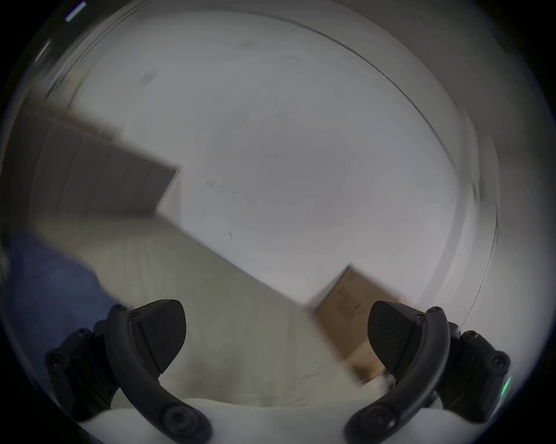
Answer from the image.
What's the depth to the point at (166, 274) in centimetres? Roughly is fine.
approximately 52 centimeters
What's the depth to the point at (203, 153) in centimetres? Roughly is fine.
approximately 105 centimeters
What's the depth to the point at (197, 212) in centimetres? Roughly is fine.
approximately 108 centimeters
What's the depth to the point at (384, 193) in centimetres? Roughly is fine.
approximately 120 centimeters
